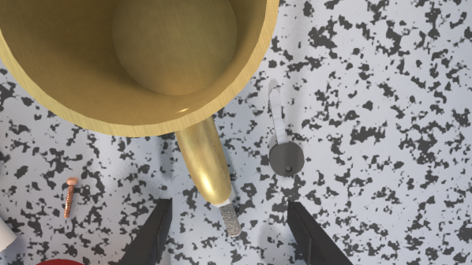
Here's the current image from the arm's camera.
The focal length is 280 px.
need to line up on the key, how much each way
Give it in centimetres. Round it. Answer in a sentence.
Answer: The move is 3 centimeters to the right and 3 centimeters up.
Aligning with the mug. Lateral correction? Vertical correction? Give it in centimetres. Round it. Answer in a sentence.
Answer: The move is 5 centimeters to the left and 10 centimeters up.
Shift needed to aim at the bolt @ (69, 195), excluding any forward motion? Give it in centimetres. Round it. Tell me briefly.
Answer: 9 centimeters to the left and 1 centimeter up, roughly.
What offset, measured in the gripper's frame, separates the fingertips from pixel (235, 46)? Give it in centimetres. Round it. Answer in a sentence.
Answer: It needs 0 centimeters to the right, 9 centimeters up and 1 centimeter forward.
Looking at the image, is pixel (315, 217) situated on the gripper's left or right? Tell me briefly.
Answer: Right, as far as I can tell.
